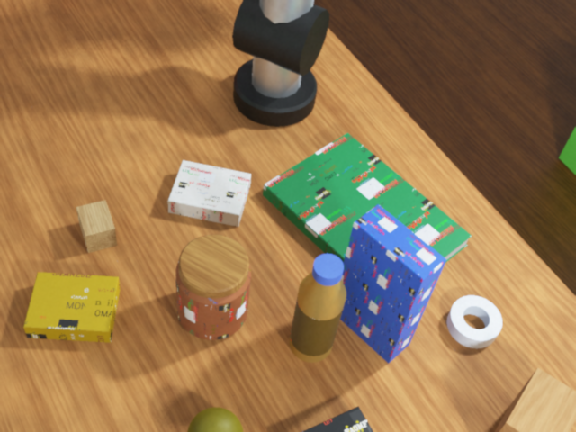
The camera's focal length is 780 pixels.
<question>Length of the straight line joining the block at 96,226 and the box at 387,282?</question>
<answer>They're about 35.5 cm apart.</answer>
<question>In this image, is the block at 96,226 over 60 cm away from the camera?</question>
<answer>yes</answer>
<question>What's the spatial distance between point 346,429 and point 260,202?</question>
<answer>Straight line: 33.1 cm.</answer>
